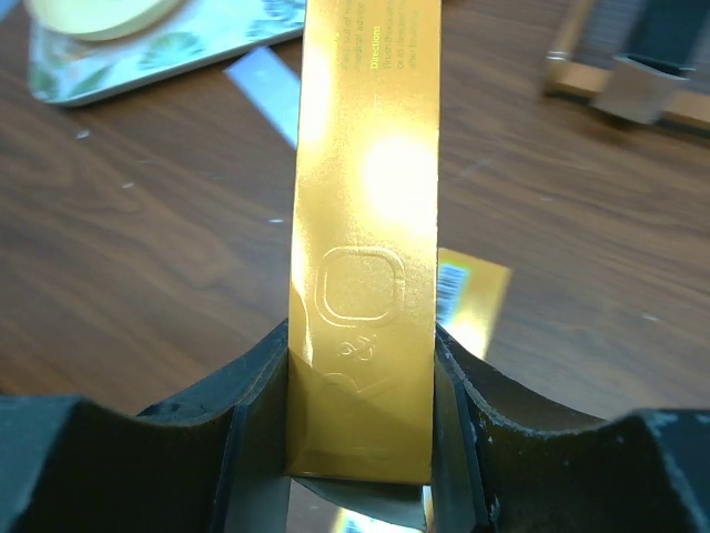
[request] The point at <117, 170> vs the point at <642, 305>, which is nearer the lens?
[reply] The point at <642, 305>, it seems.
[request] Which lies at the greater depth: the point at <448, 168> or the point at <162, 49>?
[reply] That's the point at <162, 49>.
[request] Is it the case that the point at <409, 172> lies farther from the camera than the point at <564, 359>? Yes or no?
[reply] No.
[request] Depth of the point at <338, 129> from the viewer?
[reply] Close to 119 millimeters.
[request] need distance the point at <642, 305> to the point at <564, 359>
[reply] Close to 64 millimeters.
